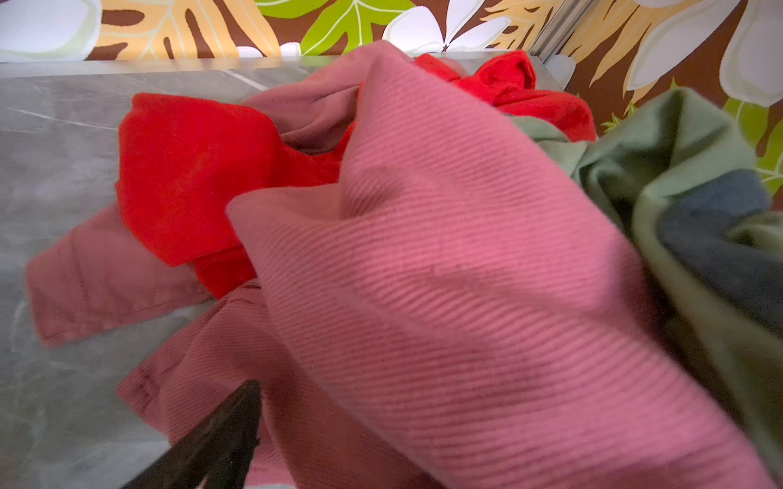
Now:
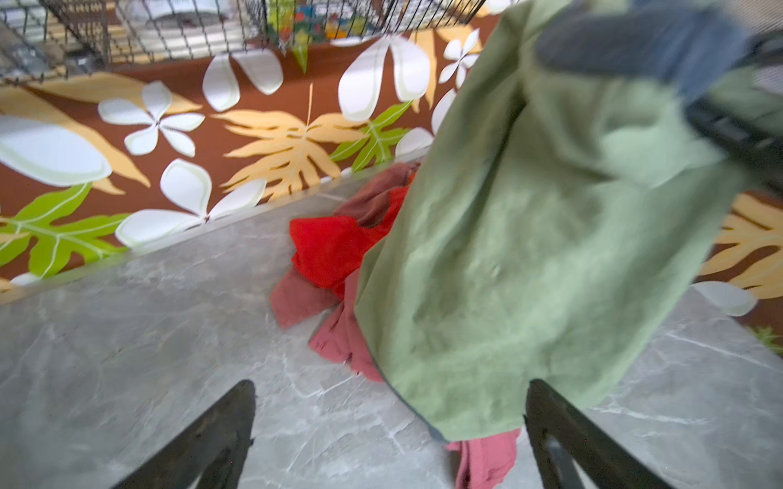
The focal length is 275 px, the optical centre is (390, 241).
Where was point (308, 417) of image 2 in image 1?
out of view
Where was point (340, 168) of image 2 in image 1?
[279, 36]
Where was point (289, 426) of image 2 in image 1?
out of view
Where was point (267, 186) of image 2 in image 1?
[106, 19]
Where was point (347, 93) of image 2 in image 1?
out of view
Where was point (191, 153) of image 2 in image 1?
out of view
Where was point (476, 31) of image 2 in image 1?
out of view
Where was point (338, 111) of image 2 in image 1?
out of view
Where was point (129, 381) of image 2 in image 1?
out of view
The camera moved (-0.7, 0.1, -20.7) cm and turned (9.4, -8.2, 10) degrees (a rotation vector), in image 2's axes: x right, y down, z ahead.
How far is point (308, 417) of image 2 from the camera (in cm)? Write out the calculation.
Match in image 1: out of view, so can't triangulate
Depth: about 32.4 cm
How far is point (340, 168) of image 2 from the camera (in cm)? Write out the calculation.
Match in image 1: (279, 36)
Lens distortion: small, but non-square pixels can throw off triangulation
Depth: about 56.0 cm
